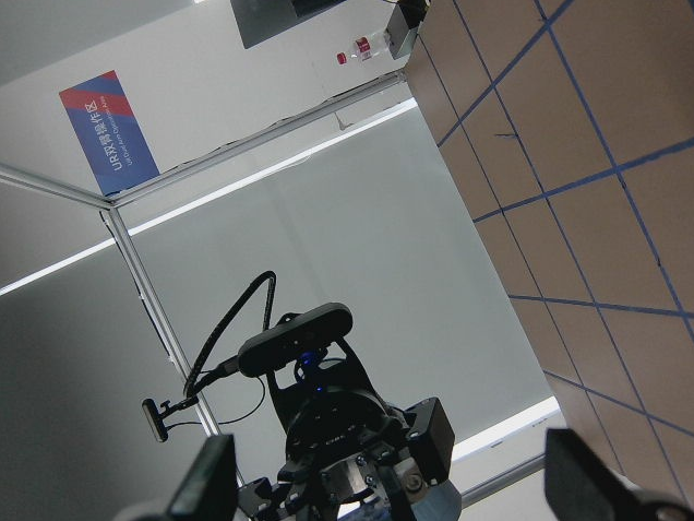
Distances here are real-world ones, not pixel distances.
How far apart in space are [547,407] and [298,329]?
2453mm

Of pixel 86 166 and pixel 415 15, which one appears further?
pixel 86 166

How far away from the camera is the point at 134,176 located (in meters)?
2.459

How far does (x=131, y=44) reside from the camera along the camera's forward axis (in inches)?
97.32

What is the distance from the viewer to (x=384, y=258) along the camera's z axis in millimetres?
2509

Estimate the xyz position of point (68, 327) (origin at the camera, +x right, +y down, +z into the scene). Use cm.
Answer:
(-130.8, 31.3, 238.6)

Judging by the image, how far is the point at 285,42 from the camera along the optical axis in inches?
97.75

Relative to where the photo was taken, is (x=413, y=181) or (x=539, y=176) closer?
(x=539, y=176)

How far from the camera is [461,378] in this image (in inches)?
98.35

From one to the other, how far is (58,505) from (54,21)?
2.249m

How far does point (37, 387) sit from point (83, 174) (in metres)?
1.026

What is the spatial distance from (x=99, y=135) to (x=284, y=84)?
92.5 cm

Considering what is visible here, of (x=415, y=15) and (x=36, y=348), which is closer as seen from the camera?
(x=415, y=15)

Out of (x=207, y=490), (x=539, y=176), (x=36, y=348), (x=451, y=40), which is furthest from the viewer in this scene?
(x=36, y=348)

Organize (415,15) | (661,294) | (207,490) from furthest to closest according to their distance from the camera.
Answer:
(415,15), (661,294), (207,490)

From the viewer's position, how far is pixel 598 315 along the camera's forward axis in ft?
3.291

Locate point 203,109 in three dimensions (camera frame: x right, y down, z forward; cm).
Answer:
(-69.7, -73.2, 247.1)

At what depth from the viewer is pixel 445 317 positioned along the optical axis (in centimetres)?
250.5

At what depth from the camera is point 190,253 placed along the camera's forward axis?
248.8 centimetres

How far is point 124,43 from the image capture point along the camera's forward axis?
97.30 inches

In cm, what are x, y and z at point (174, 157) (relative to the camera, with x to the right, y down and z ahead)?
(-83.7, -49.7, 246.3)

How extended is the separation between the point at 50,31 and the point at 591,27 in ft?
8.312

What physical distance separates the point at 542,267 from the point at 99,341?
2057 millimetres
